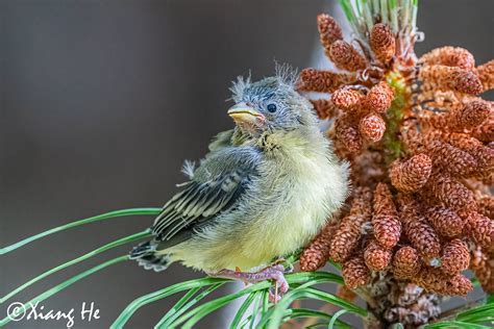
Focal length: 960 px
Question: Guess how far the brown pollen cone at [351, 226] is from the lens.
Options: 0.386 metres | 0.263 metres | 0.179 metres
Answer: 0.263 metres

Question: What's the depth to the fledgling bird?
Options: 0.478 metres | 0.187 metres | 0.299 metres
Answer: 0.299 metres

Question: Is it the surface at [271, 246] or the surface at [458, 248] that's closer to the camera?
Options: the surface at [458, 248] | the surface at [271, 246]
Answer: the surface at [458, 248]

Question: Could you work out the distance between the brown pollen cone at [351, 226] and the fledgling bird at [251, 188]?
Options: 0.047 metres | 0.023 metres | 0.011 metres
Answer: 0.047 metres

